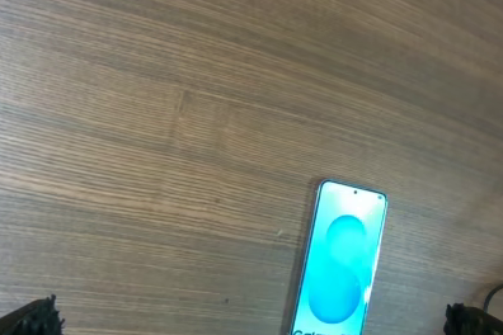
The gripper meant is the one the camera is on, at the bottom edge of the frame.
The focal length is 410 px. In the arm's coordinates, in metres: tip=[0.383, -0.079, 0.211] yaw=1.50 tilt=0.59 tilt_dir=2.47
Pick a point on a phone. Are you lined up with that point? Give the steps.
Phone: pixel (352, 206)
Spot straight below the gripper: (153, 230)
Gap right in the picture ~ 0.168 m
Gap up in the picture ~ 0.017 m
Picture right, in the arm's axes = (cos(yaw), sin(yaw)) = (cos(1.50), sin(1.50)) = (0.071, 0.997)
Picture up, in the arm's axes = (-sin(yaw), cos(yaw)) = (-0.997, 0.071)
Move = gap right * picture right + gap up * picture up = 0.168 * (0.071, 0.997) + 0.017 * (-0.997, 0.071) = (-0.005, 0.169) m
Goal = tip + move = (0.383, -0.079) + (-0.005, 0.169) = (0.378, 0.090) m
Distance to move = sqrt((-0.005)**2 + 0.169**2) = 0.169 m
Lined up (within 0.02 m)? 0.169 >= 0.02, so no
